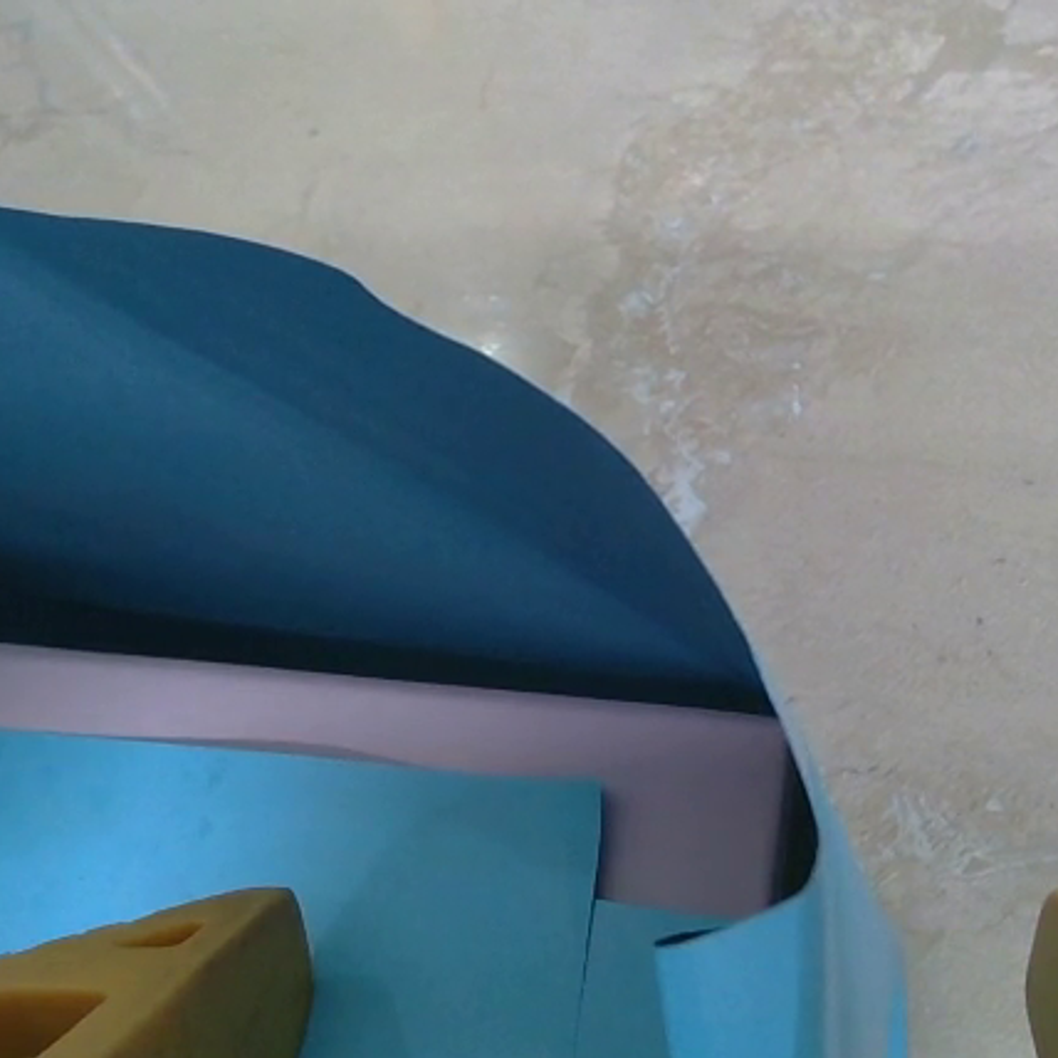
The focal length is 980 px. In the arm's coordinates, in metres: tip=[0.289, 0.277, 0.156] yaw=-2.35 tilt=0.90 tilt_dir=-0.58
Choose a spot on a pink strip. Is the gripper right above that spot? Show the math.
Pink strip: pixel (498, 745)
Spot straight below the gripper: (671, 938)
Offset right in the picture ≈ -0.017 m
Offset up in the picture ≈ 0.018 m
Picture right, in the arm's axes = (cos(yaw), sin(yaw)) = (cos(-2.35), sin(-2.35)) = (-0.703, -0.711)
Picture up, in the arm's axes = (-sin(yaw), cos(yaw)) = (0.711, -0.703)
Move = offset right · picture right + offset up · picture up = -0.017 · (-0.703, -0.711) + 0.018 · (0.711, -0.703) = (0.025, -0.001) m
New position = tip + move = (0.289, 0.277) + (0.025, -0.001) = (0.314, 0.276) m
Length of the move = √(0.025² + (-0.001)²) = 0.025 m
Lined up (within 0.02 m)? 0.025 ≥ 0.02, so no
